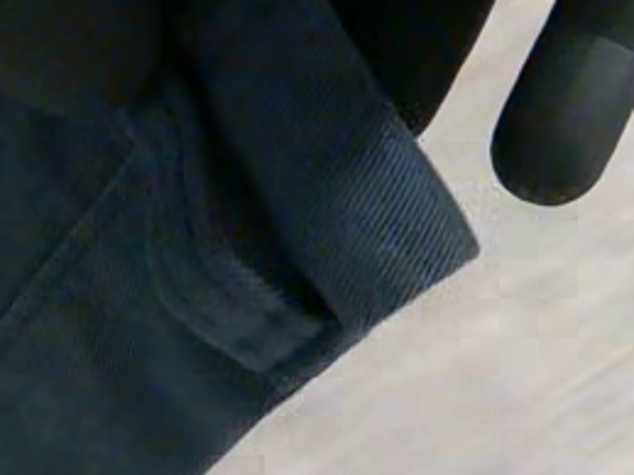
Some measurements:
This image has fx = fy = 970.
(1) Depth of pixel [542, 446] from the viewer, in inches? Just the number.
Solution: 21.1
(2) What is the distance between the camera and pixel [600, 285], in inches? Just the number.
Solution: 21.4
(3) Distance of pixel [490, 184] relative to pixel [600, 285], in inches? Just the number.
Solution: 3.2
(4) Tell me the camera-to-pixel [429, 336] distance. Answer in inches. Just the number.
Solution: 21.5
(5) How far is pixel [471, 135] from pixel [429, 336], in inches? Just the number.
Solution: 4.6
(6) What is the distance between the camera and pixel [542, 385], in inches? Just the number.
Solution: 21.3
